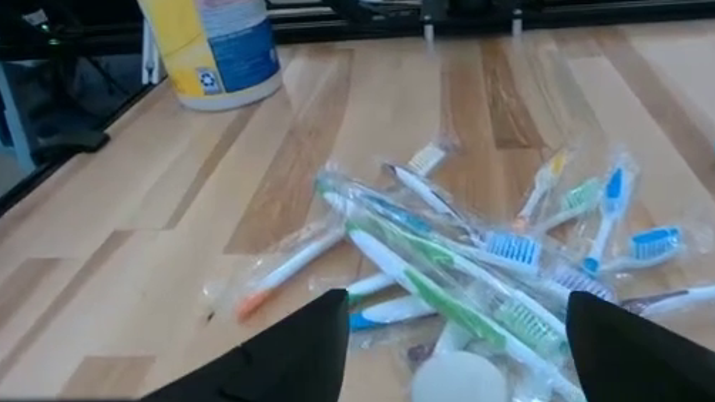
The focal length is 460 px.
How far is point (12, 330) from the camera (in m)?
0.249
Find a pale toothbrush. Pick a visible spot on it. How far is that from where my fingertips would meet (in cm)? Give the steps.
Where the fingertips would meet: pixel (459, 309), depth ≈ 10.9 cm
Pale toothbrush: pixel (657, 244), depth ≈ 24.1 cm
Ahead = object depth − fingertip depth = 24.1 − 10.9 = 13.2 cm
Right of the fingertips ≈ 11.6 cm
Down from the fingertips ≈ -1.1 cm
Straight-line distance = √(ahead² + right² + down²) = √(13.2² + 11.6² + (-1.1)²) = 17.6 cm
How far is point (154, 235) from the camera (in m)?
0.304
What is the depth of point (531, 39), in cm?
55.0
